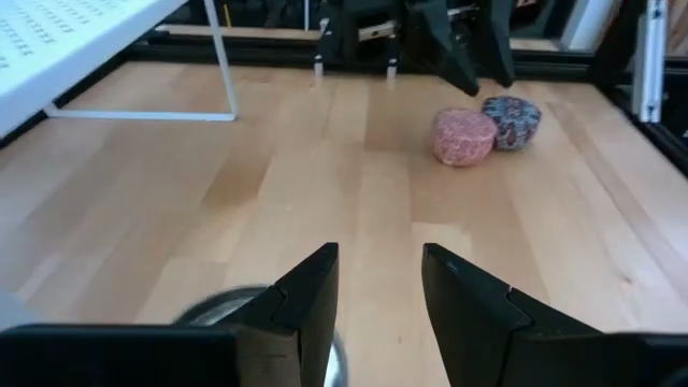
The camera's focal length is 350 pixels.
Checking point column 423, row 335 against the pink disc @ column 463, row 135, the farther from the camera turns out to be the pink disc @ column 463, row 135.
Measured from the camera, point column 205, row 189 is 13.0 inches away.
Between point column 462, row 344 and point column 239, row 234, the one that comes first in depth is point column 462, row 344.
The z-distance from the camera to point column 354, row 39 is 11.1 inches.
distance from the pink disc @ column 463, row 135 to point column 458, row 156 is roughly 0.9 inches
